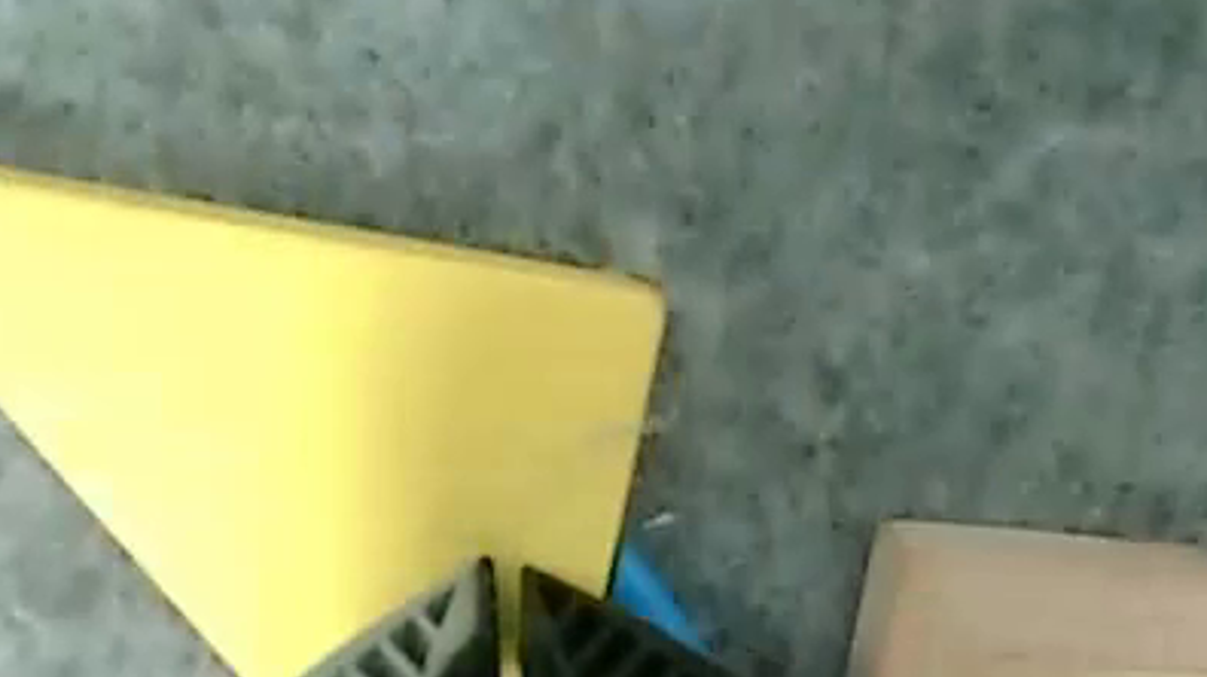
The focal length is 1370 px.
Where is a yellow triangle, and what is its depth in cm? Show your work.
Pixel: (306, 419)
Edges: (164, 590), (230, 211)
Apparent size = sqrt((230 - 164)^2 + (590 - 211)^2) = 385 px
Real size: about 3.3 cm
Depth = focal length * real size / apparent size = 1370 * 3.3 / 385 = 11.7 cm
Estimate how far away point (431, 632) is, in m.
0.11
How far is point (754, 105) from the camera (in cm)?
10.9
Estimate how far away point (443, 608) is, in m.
0.11
